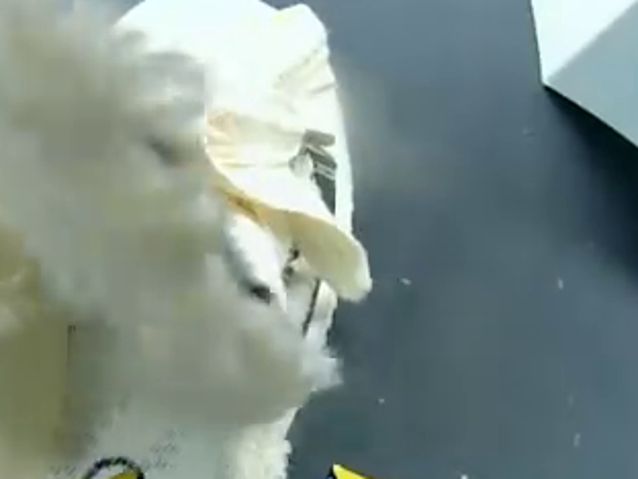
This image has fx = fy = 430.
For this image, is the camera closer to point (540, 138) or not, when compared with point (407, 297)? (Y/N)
N
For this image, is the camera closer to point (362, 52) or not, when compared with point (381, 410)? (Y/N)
N
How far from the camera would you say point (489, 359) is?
about 15.9 centimetres
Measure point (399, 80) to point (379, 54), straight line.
about 1.5 centimetres
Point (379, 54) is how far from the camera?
about 18.0 centimetres
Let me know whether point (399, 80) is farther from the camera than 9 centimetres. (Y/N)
Y
